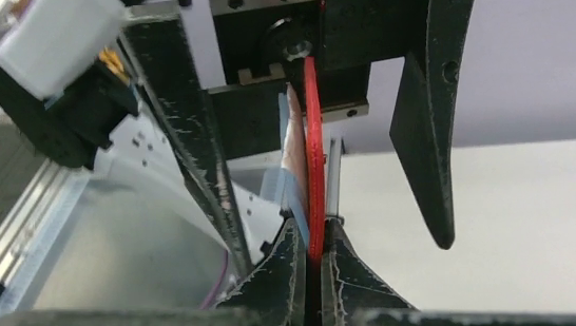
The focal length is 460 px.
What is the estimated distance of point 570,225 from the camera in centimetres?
58.3

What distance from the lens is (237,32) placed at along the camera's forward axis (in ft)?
0.652

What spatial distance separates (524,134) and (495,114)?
2.81 inches

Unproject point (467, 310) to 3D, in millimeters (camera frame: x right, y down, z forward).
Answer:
(218, 179, 532)

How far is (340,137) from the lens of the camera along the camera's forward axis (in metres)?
0.799

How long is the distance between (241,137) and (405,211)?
47.8cm

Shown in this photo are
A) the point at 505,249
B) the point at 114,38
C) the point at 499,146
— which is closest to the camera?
the point at 114,38

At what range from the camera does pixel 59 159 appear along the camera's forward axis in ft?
1.505

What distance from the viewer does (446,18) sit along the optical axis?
0.181 metres

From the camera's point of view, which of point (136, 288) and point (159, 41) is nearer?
point (159, 41)

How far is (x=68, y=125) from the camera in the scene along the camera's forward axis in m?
0.432

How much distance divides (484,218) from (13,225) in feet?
2.536

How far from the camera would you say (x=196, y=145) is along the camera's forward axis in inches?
7.23

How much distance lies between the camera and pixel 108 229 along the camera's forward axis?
764mm

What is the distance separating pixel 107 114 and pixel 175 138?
30.7 centimetres

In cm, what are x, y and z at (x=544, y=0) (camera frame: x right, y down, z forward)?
(34.1, -21.6, 58.5)

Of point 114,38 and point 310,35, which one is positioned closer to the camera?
point 310,35

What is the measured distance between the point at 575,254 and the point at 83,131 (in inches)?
23.05

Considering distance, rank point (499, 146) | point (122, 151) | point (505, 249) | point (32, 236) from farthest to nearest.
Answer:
point (32, 236) → point (499, 146) → point (505, 249) → point (122, 151)

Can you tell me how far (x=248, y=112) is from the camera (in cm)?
21.9

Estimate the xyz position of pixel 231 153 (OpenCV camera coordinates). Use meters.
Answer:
(-0.028, -0.005, 0.237)

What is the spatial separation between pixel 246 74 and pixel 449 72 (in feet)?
0.298

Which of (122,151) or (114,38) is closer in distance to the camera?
(114,38)
